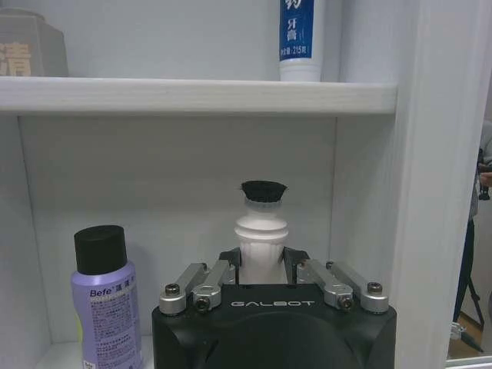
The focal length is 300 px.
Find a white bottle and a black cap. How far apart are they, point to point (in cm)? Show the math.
White bottle: at (301, 32), depth ≈ 20.8 cm
Black cap: at (100, 245), depth ≈ 21.1 cm
Difference in the image plane ≈ 20.5 cm
Depth difference = 21.1 − 20.8 = 0.3 cm
Distance = √(difference in the image plane² + depth difference²) = √(20.5² + 0.3²) = 20.5 cm
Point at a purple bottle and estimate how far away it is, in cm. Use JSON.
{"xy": [103, 280], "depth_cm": 21.1}
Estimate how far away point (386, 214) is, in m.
0.182
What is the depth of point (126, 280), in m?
0.222
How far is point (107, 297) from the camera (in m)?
0.209
